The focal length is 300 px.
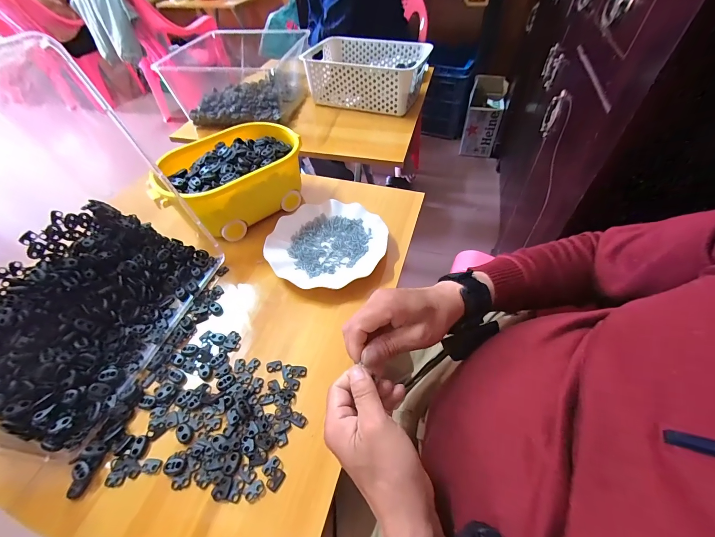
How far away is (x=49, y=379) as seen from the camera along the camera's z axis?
0.332 metres

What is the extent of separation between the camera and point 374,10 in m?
1.126

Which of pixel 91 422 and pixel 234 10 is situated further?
pixel 234 10

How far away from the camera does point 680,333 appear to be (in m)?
0.206

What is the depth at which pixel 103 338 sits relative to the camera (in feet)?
1.253

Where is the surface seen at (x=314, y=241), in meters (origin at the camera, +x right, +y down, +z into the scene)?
(-0.071, -0.044, 0.499)

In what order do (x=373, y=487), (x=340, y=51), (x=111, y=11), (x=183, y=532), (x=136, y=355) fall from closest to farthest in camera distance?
(x=373, y=487), (x=183, y=532), (x=136, y=355), (x=340, y=51), (x=111, y=11)

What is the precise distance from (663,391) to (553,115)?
2.060 ft

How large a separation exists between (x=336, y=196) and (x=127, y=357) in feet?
1.382

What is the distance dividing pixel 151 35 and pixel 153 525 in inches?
78.06

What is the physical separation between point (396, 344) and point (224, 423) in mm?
212

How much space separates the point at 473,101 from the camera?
5.147ft

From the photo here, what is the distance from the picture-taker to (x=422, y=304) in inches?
11.95

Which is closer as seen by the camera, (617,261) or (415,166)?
(617,261)

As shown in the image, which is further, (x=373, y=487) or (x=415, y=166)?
(x=415, y=166)

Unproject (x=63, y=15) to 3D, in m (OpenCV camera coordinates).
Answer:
(-1.624, -1.395, 1.682)

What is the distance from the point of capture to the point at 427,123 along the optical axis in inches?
65.16

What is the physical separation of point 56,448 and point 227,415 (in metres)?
0.163

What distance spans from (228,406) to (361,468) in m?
0.184

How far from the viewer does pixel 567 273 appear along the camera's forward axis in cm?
36.0

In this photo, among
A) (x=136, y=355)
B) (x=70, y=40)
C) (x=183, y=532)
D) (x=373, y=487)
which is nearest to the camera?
(x=373, y=487)

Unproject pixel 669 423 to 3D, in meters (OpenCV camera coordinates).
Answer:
(0.182, 0.090, 0.178)

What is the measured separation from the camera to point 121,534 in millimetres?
278
